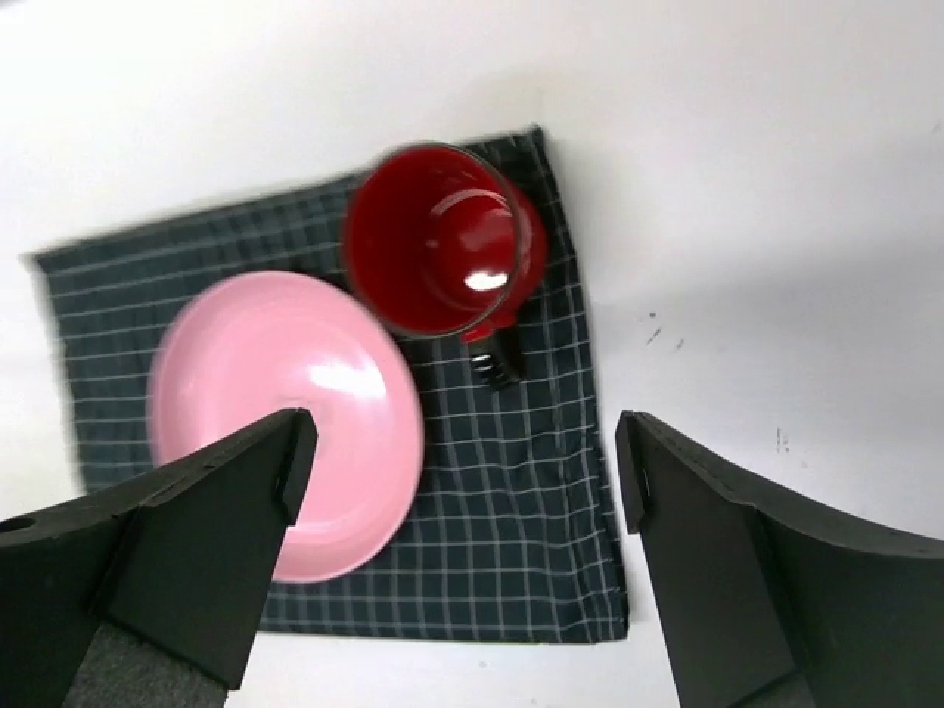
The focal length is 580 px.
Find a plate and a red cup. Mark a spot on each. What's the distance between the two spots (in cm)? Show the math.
Plate: pixel (270, 339), depth ≈ 38.0 cm
Red cup: pixel (444, 244), depth ≈ 33.6 cm
Offset in the image plane ≈ 13.0 cm
Depth offset = 38.0 − 33.6 = 4.4 cm
Distance = √(offset in the image plane² + depth offset²) = √(13.0² + 4.4²) = 13.7 cm
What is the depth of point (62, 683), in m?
0.069
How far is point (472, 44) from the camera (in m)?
0.328
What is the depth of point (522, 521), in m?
0.344
